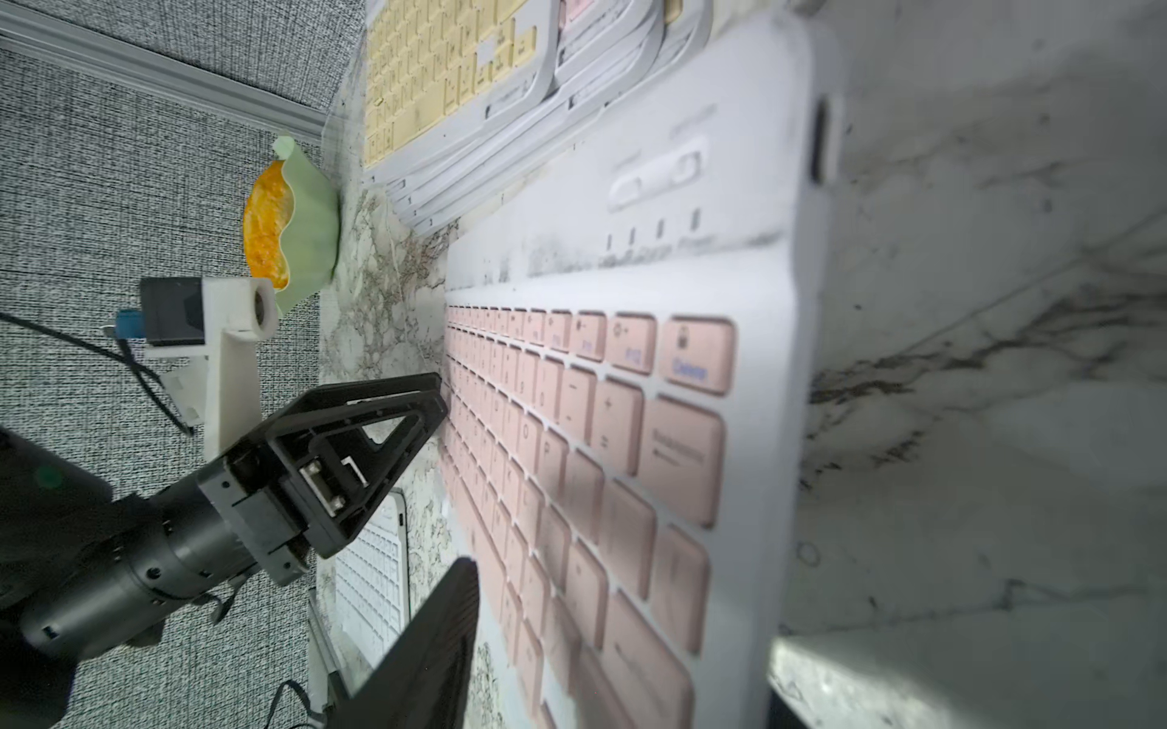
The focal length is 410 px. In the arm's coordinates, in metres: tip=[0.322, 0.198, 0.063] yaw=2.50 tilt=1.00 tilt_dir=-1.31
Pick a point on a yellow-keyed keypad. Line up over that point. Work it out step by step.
Yellow-keyed keypad: pixel (444, 49)
Where the gripper would land: (571, 587)
Error right in the picture ≈ -0.121 m
Error up in the picture ≈ 0.208 m
Picture right, in the arm's axes = (cos(yaw), sin(yaw)) = (cos(2.50), sin(2.50)) = (-0.801, 0.598)
Picture up, in the arm's axes = (-sin(yaw), cos(yaw)) = (-0.598, -0.801)
Move = error right × picture right + error up × picture up = -0.121 × (-0.801, 0.598) + 0.208 × (-0.598, -0.801) = (-0.027, -0.239) m
Goal = tip + move = (0.322, 0.198) + (-0.027, -0.239) = (0.295, -0.041) m
Distance to move = √((-0.027)² + (-0.239)²) = 0.241 m
Lined up already (within 0.02 m)? 0.241 ≥ 0.02, so no
